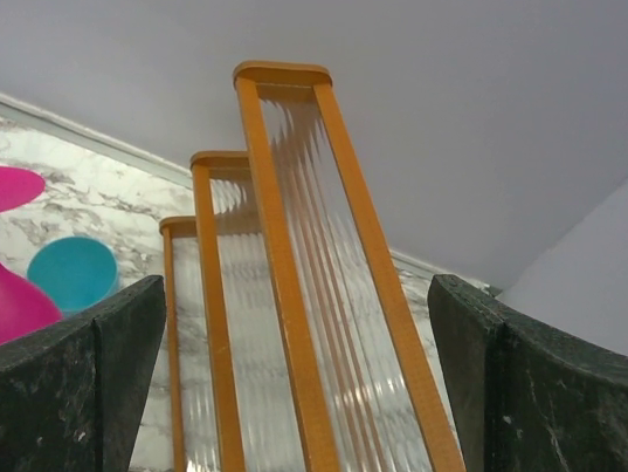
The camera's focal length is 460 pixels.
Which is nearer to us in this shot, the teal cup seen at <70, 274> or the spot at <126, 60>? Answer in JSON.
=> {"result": "teal cup seen at <70, 274>"}
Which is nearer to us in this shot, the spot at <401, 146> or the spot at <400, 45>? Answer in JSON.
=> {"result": "spot at <400, 45>"}
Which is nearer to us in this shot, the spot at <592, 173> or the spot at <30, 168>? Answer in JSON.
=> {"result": "spot at <592, 173>"}
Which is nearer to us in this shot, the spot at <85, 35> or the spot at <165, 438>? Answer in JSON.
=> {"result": "spot at <165, 438>"}
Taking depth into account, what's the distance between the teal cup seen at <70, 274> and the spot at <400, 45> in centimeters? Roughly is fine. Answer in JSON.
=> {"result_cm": 45}
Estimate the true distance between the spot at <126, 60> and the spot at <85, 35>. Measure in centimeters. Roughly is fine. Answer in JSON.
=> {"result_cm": 6}
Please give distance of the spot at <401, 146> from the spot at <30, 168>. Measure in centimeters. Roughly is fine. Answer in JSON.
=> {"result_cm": 56}
